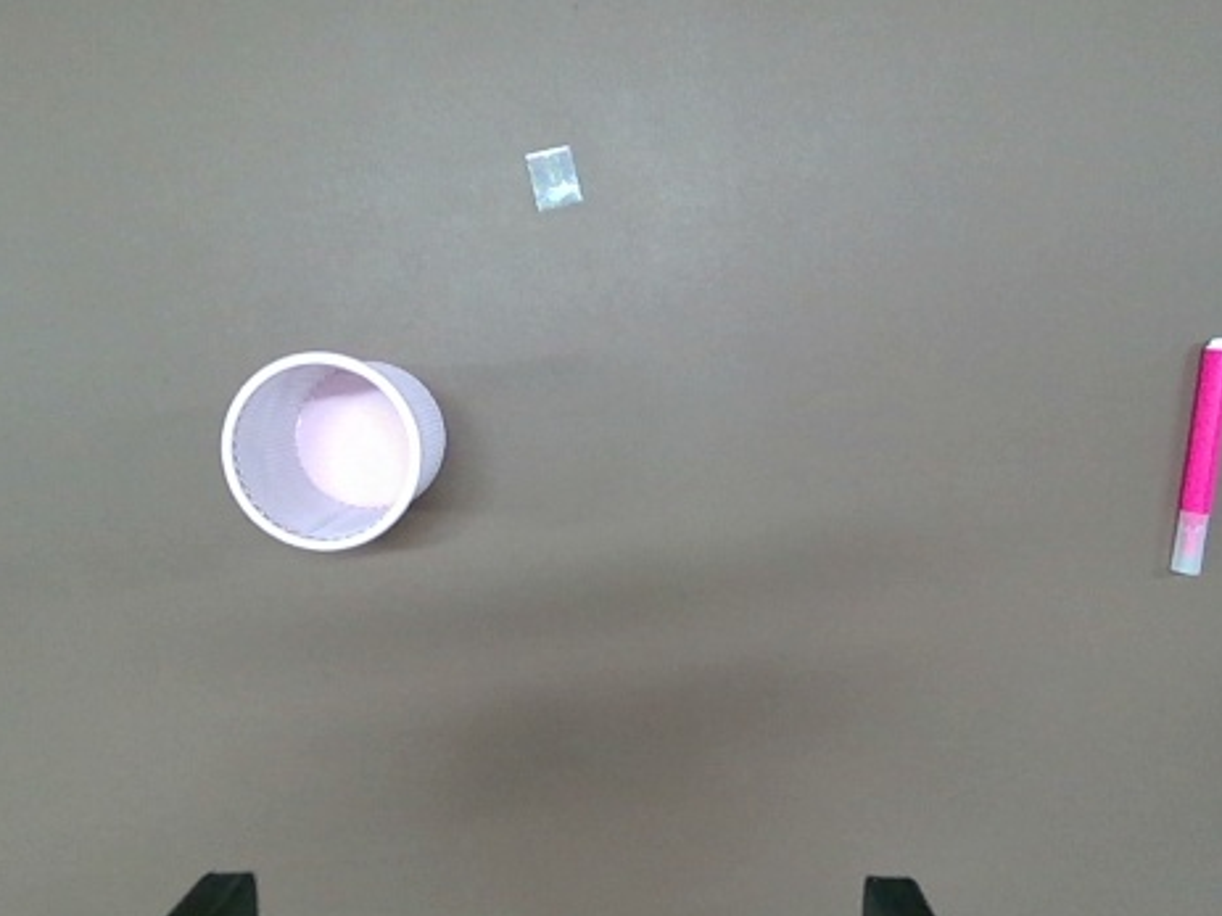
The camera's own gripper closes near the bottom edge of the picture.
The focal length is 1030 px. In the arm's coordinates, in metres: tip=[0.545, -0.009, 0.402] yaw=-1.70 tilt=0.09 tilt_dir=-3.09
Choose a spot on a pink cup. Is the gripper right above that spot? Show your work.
Pink cup: pixel (325, 455)
Spot straight below the gripper: (597, 496)
Error right in the image ~ -0.147 m
Error up in the image ~ 0.027 m
Image right, in the arm's axes = (cos(yaw), sin(yaw)) = (cos(-1.70), sin(-1.70)) = (-0.129, -0.992)
Image up, in the arm's axes = (-sin(yaw), cos(yaw)) = (0.992, -0.129)
Move = error right * image right + error up * image up = -0.147 * (-0.129, -0.992) + 0.027 * (0.992, -0.129) = (0.046, 0.142) m
Target = tip + move = (0.545, -0.009) + (0.046, 0.142) = (0.591, 0.133) m
Distance to move = sqrt(0.046**2 + 0.142**2) = 0.149 m
Lined up (within 0.02 m)? 0.149 >= 0.02, so no
